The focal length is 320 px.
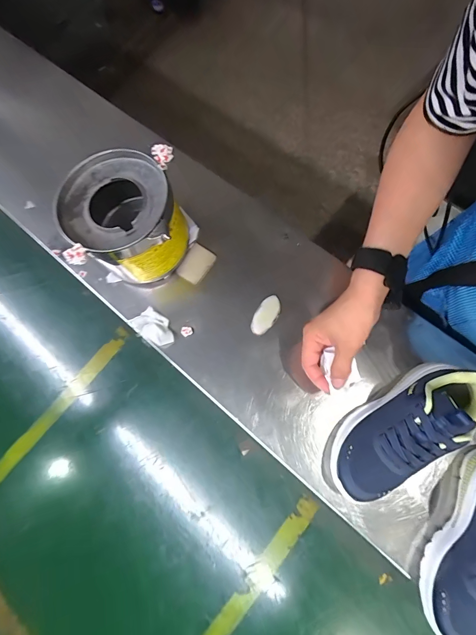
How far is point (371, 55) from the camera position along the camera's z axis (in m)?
1.383

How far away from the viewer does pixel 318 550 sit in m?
0.395

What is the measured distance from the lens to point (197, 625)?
14.95 inches

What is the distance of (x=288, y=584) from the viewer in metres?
0.388

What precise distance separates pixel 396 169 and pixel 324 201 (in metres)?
1.035

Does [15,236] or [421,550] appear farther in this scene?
[15,236]

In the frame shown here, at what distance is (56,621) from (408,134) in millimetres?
698

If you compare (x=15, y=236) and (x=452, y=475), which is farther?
(x=15, y=236)

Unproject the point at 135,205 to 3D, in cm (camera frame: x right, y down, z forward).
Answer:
(-15.5, -16.8, 47.3)

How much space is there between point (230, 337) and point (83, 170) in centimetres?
29.4

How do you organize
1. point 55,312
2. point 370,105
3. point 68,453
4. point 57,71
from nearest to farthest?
point 68,453
point 55,312
point 57,71
point 370,105

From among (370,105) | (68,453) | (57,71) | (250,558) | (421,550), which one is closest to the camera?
(421,550)

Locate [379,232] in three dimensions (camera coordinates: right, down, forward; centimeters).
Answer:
(14.6, -8.7, 32.5)

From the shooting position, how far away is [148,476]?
435 mm

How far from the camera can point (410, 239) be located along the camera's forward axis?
0.328 metres

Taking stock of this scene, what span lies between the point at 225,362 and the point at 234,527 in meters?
0.212

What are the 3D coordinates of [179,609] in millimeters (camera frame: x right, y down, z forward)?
(-71, 358, 386)

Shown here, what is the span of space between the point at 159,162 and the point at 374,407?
401mm

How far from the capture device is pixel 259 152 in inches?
59.20

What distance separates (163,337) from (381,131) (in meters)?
1.369

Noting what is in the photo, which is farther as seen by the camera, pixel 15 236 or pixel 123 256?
pixel 15 236

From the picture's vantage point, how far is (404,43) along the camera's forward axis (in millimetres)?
1380

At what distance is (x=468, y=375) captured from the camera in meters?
0.331
